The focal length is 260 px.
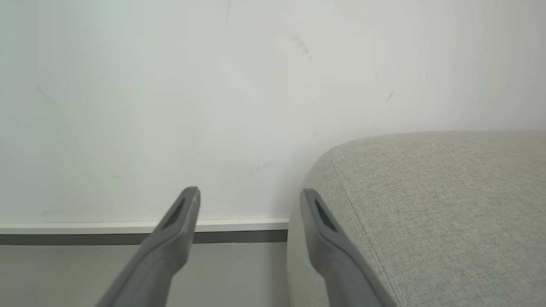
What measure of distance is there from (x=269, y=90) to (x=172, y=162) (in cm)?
23.2

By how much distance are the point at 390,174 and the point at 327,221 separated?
195 mm

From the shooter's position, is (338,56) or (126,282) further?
(338,56)

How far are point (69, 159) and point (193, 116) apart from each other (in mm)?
270

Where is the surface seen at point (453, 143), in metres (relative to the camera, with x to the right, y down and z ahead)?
(0.196, -0.011, 0.291)

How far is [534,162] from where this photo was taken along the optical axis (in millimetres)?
245

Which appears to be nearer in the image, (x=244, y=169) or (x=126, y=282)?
(x=126, y=282)

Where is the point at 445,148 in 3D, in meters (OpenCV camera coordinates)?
(0.182, -0.005, 0.281)

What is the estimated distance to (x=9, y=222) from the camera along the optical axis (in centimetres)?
52.2

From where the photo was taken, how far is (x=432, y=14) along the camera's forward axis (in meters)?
0.40

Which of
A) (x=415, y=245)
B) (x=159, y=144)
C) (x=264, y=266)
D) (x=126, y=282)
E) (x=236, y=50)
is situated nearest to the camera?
(x=126, y=282)

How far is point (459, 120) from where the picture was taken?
493 millimetres

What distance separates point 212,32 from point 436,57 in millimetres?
355

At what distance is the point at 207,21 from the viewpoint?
0.38 metres

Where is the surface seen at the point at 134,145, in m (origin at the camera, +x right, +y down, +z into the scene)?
(-0.262, -0.016, 0.462)

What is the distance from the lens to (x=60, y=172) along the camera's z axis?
1.561 feet

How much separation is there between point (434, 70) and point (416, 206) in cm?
32.6

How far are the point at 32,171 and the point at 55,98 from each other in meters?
0.18

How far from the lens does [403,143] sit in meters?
0.31

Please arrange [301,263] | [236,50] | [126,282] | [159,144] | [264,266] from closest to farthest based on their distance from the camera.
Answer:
[126,282]
[301,263]
[236,50]
[159,144]
[264,266]

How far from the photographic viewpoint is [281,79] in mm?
432

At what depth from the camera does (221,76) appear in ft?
1.38

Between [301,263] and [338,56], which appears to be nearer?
[301,263]
